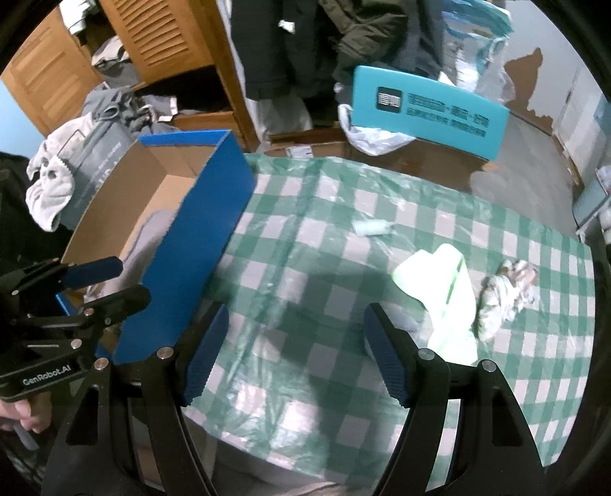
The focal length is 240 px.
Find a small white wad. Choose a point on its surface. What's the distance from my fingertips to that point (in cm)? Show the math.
Where the fingertips would meet: pixel (297, 311), depth ≈ 12.9 cm
Small white wad: pixel (372, 227), depth ≈ 27.0 cm
Forward = object depth - fingertip depth = 27.0 - 12.9 = 14.1 cm
Right of the fingertips ≈ 9.0 cm
Down from the fingertips ≈ -5.9 cm
Total distance = √(forward² + right² + down²) = √(14.1² + 9.0² + (-5.9)²) = 17.7 cm
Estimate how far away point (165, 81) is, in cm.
74.4
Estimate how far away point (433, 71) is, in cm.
30.6
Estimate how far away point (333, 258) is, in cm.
27.3
